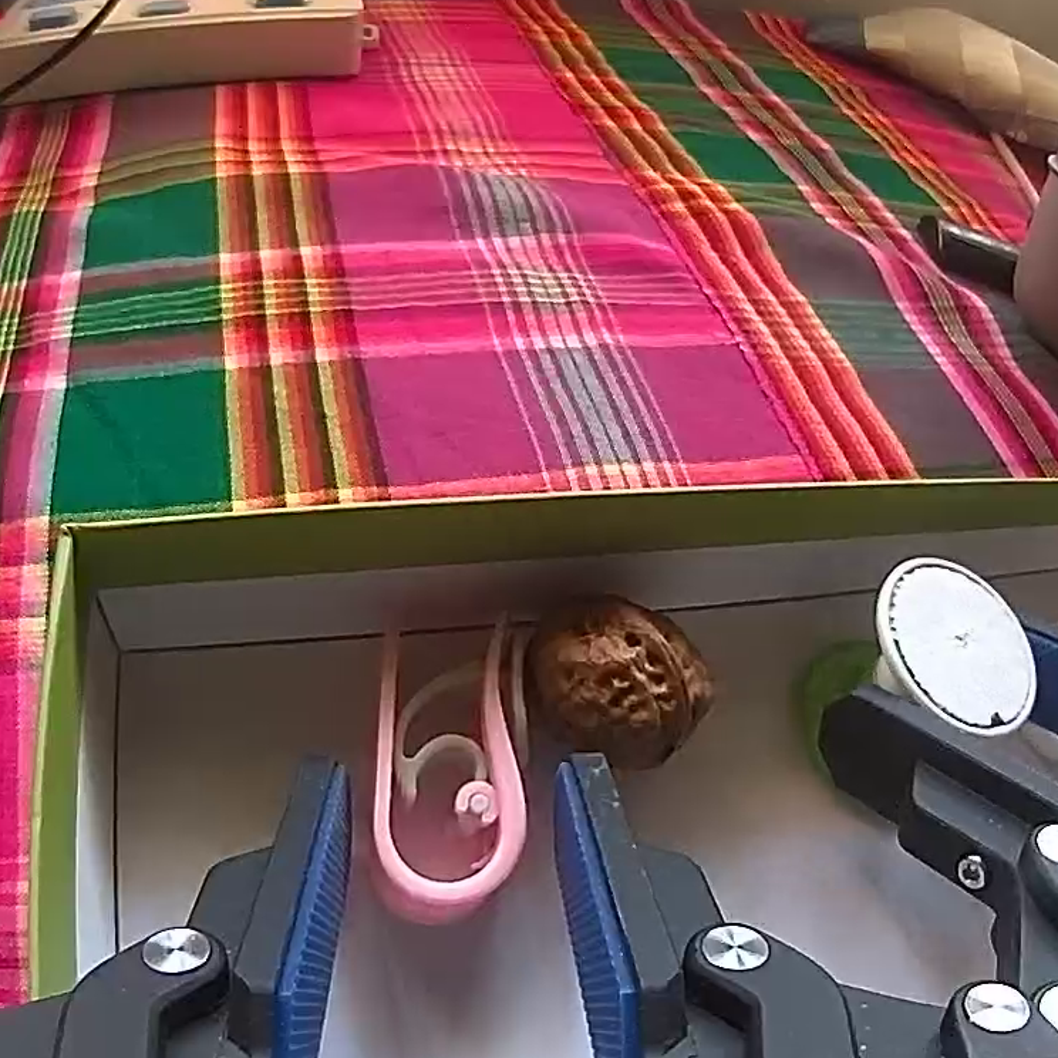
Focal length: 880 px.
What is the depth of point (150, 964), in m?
0.074
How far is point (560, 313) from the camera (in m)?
0.207
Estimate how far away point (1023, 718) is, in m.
0.117
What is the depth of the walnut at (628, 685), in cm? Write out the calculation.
Real span ≈ 2.8 cm
Edge pixels: (530, 642), (699, 717)
Span in pixels = √((699 - 530)² + (717 - 642)²) = 185 px
Depth = focal length × real span / span in pixels = 880 × 2.8 / 185 = 13.3 cm
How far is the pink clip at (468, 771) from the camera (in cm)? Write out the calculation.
Real span ≈ 2.0 cm
Edge pixels: (376, 773), (520, 771)
Span in pixels = √((520 - 376)² + (773 - 771)²) = 144 px
Depth = focal length × real span / span in pixels = 880 × 2.0 / 144 = 12.2 cm
